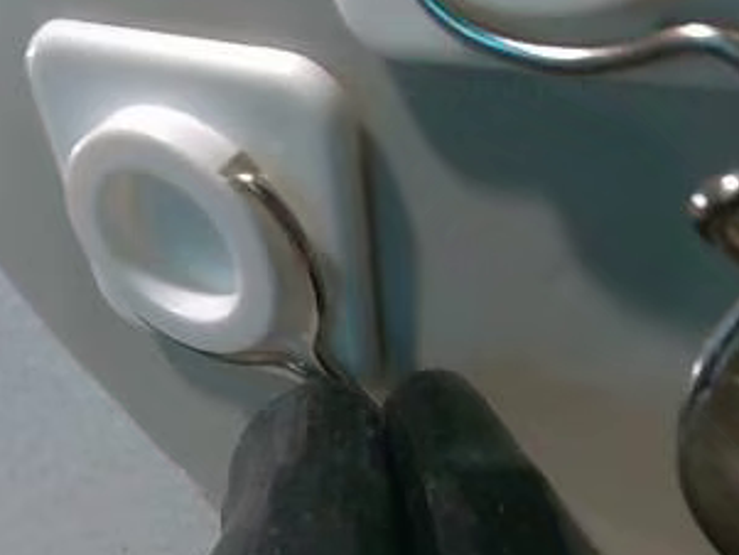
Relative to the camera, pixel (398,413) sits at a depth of nine centimetres.
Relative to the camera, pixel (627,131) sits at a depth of seven centimetres.
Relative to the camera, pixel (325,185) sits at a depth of nine centimetres.
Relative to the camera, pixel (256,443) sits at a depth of eight centimetres.
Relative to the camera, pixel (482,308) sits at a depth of ten centimetres.
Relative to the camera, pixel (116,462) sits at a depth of seventeen centimetres.
